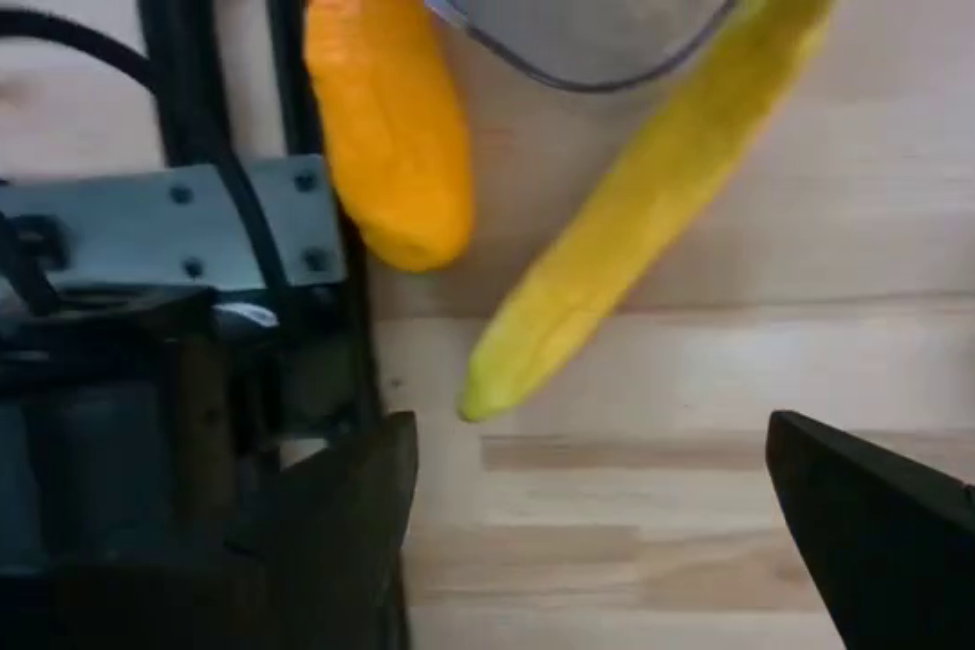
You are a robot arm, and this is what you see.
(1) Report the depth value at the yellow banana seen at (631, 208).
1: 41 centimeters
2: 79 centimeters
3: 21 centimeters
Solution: 3
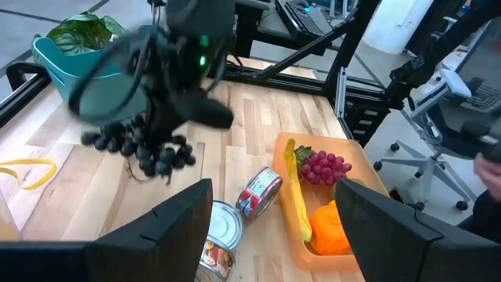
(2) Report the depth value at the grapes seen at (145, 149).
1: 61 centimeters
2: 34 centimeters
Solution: 2
